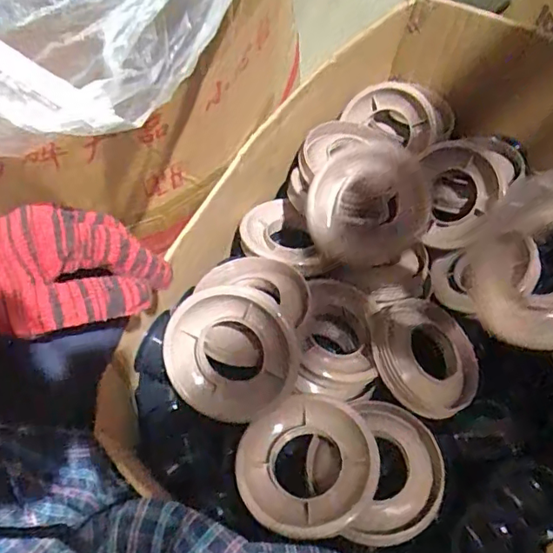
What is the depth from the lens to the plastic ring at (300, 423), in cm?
49.4
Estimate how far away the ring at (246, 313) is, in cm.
50.6
